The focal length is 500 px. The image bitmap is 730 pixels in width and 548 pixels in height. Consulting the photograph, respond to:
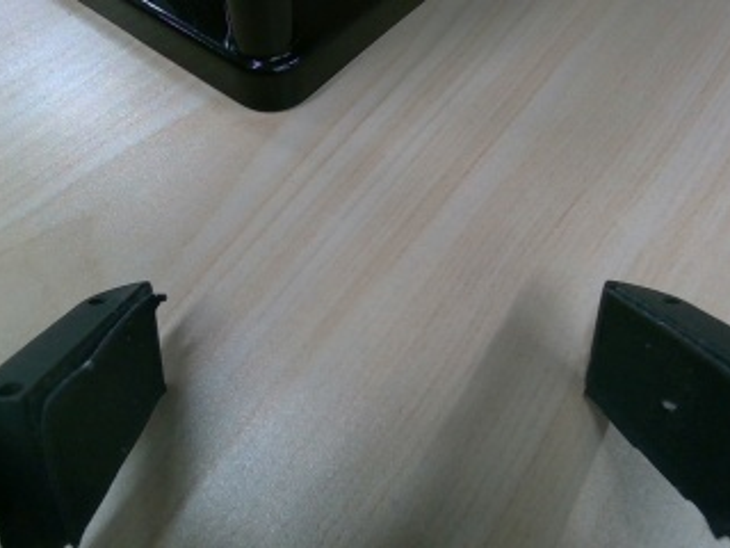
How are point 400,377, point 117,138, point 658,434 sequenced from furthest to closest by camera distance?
point 117,138 → point 400,377 → point 658,434

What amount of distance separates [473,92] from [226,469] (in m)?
0.116

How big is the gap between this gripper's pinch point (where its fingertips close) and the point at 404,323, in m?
0.010

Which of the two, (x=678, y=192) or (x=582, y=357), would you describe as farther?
(x=678, y=192)

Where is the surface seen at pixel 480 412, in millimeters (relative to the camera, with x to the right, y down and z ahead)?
(23, 27, 100)

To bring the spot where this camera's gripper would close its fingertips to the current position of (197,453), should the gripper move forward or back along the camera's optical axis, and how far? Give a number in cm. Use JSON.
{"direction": "back", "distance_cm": 2.2}

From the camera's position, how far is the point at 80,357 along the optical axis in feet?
0.207

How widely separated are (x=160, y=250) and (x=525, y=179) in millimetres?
91

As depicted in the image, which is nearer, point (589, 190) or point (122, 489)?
point (122, 489)

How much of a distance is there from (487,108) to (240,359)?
9.5 centimetres

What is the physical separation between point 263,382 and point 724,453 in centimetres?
7.4

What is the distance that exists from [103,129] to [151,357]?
0.078m

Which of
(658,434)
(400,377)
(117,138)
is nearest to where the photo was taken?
(658,434)

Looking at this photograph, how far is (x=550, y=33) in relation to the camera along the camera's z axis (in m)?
0.157

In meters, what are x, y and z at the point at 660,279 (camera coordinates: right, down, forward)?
(0.067, 0.001, 0.117)

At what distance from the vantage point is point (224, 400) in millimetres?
97

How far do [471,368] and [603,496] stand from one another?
0.032 meters

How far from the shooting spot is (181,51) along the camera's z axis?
13.4cm

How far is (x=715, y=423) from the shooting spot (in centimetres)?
6.7

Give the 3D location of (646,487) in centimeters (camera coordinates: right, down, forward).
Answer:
(5.2, 4.0, 9.6)

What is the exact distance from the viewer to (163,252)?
0.111 m

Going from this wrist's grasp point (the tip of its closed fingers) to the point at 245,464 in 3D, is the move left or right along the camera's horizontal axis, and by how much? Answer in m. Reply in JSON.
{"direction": "left", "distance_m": 0.023}

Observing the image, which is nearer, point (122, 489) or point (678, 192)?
point (122, 489)

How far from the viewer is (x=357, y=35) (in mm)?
139

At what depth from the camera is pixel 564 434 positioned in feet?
0.326

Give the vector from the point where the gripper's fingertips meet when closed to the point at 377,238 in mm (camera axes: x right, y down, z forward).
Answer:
(2, -16, 3)

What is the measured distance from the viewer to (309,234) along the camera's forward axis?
11.6cm
